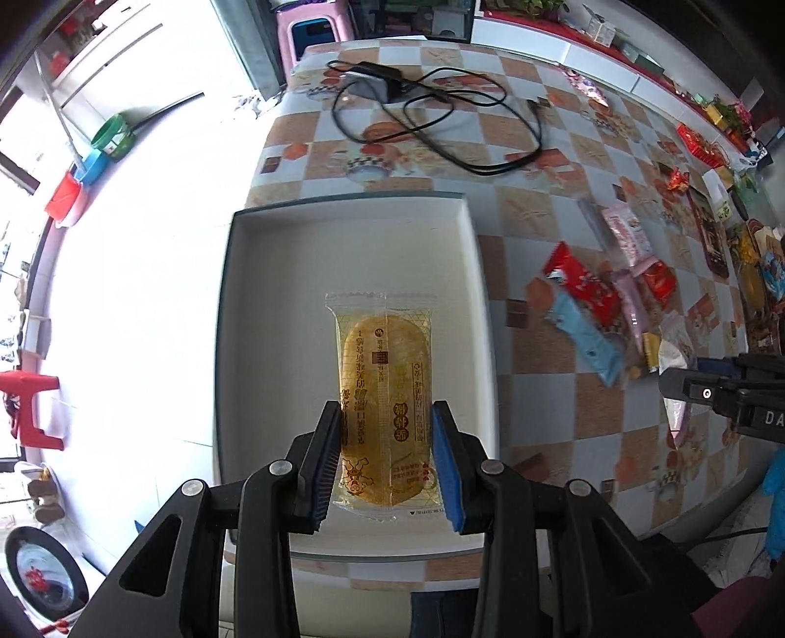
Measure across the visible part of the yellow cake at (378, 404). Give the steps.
Actual span: about 3.5 cm
Endpoints: (342, 406), (430, 402)
Span in the image = sqrt((430 - 342)^2 + (406 - 402)^2) = 88 px
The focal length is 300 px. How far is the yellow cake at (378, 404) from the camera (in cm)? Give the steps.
Depth = focal length * actual span / span in the image = 300 * 3.5 / 88 = 11.9 cm
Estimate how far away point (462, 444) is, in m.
0.091
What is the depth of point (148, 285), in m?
0.871
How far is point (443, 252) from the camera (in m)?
0.253
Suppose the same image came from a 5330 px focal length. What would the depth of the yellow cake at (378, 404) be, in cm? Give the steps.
Depth = focal length * actual span / span in the image = 5330 * 3.5 / 88 = 212.0 cm
